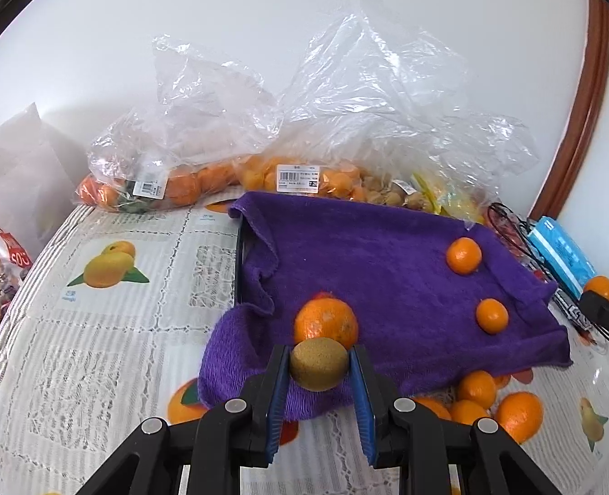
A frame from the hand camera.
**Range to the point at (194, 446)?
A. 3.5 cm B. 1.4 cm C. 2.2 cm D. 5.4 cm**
D

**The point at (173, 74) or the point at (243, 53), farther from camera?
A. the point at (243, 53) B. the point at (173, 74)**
A

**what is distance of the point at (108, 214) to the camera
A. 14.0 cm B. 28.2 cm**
B

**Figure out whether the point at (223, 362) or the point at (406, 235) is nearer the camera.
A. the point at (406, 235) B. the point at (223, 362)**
B

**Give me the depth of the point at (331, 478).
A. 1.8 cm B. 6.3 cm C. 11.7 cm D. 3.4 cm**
C

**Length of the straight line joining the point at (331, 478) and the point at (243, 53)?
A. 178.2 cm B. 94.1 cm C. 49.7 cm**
C

